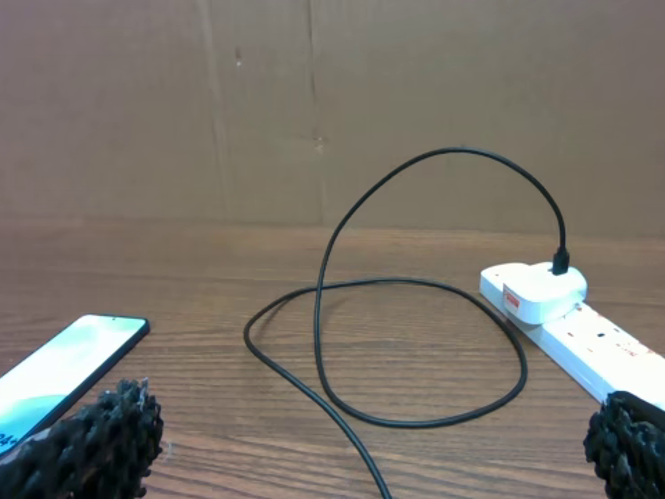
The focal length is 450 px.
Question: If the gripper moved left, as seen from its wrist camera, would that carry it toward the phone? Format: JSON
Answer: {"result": "yes"}

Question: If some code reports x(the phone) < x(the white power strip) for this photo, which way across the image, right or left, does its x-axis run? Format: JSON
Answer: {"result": "right"}

